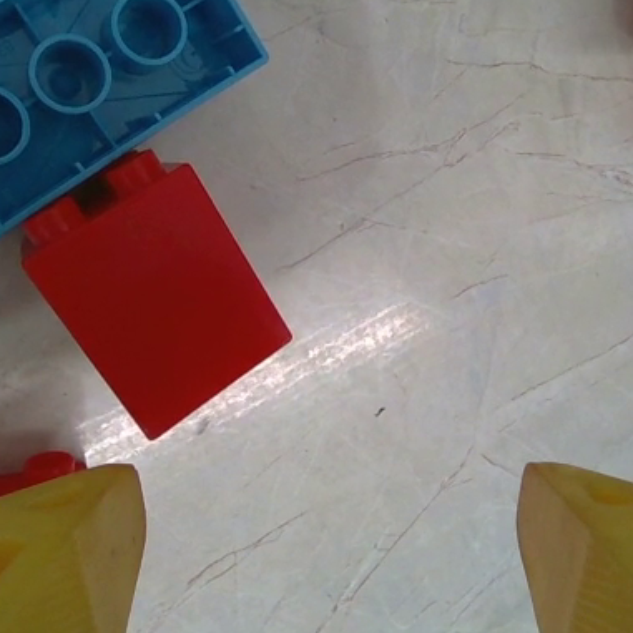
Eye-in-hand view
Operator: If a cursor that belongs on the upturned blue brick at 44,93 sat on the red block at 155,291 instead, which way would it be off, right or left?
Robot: right
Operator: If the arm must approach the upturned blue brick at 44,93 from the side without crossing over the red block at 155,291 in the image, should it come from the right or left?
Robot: left
